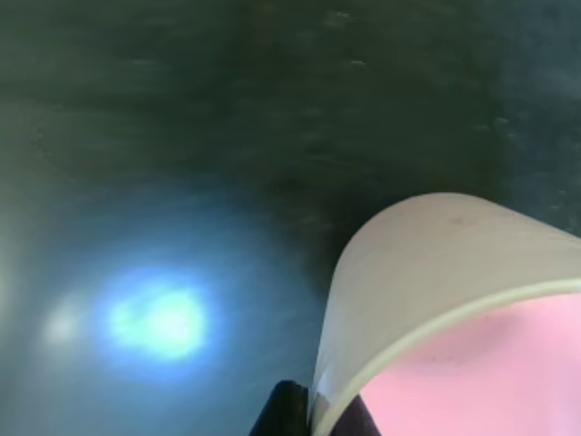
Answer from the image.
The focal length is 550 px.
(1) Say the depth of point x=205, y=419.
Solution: 0.17 m
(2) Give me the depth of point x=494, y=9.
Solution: 0.16 m
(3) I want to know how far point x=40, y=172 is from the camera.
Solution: 0.14 m
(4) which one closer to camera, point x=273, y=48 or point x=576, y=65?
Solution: point x=273, y=48
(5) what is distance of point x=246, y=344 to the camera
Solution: 0.16 m
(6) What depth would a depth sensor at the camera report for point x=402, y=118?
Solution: 0.16 m
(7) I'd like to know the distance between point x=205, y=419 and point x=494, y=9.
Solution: 0.15 m
